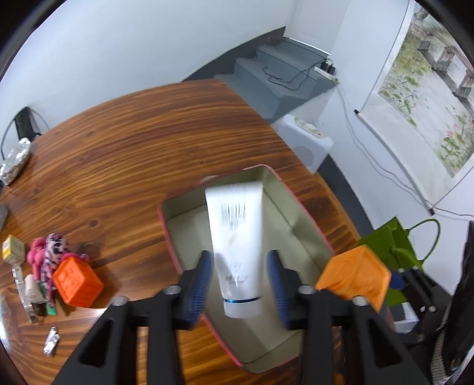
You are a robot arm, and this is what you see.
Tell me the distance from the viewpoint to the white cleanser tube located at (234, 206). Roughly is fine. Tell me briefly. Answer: Somewhere near 4 in.
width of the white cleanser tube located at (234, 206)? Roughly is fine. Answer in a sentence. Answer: That'd be about 1 in.
